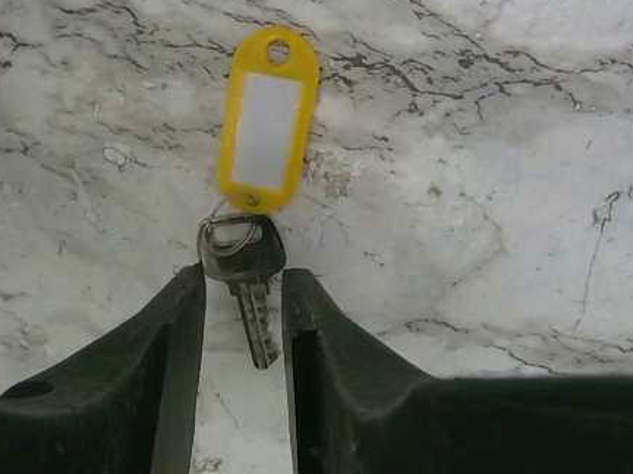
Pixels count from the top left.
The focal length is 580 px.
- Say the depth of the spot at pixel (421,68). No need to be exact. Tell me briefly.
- About 0.14 m from the camera.
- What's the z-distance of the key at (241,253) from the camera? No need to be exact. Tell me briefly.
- Around 0.16 m.
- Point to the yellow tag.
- (267,120)
